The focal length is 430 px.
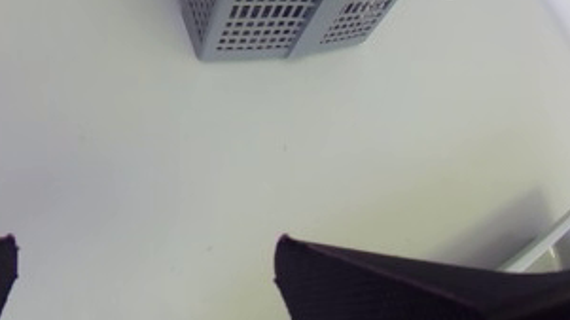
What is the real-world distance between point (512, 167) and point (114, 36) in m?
0.355

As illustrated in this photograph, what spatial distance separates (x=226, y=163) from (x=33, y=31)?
6.22 inches

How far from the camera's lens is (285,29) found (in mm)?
266

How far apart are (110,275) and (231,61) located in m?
0.161

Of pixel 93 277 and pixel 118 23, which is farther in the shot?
pixel 118 23

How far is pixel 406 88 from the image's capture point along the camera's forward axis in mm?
342

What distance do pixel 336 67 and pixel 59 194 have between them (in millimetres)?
215

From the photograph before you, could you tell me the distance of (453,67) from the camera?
0.380 m

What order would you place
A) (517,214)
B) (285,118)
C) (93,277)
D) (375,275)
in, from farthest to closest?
1. (517,214)
2. (285,118)
3. (93,277)
4. (375,275)

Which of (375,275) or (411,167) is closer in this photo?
(375,275)

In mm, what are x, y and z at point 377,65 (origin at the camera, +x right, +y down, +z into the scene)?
(78, -74, 340)

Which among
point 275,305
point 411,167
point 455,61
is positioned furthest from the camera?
point 455,61

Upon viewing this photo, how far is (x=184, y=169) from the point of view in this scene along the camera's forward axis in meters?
0.248

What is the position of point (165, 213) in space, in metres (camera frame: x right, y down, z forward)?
(-0.066, 0.030, 0.234)

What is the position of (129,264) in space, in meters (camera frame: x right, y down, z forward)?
(-0.081, 0.057, 0.217)

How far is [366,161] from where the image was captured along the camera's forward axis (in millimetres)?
299

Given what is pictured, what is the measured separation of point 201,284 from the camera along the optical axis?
0.228 metres

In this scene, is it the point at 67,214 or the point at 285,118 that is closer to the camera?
the point at 67,214

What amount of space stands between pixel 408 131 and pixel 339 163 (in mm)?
73

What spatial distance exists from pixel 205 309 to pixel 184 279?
0.021 meters

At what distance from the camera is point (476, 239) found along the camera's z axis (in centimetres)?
31.6

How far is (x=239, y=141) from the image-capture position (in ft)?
0.879

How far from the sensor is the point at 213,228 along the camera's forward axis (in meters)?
0.242
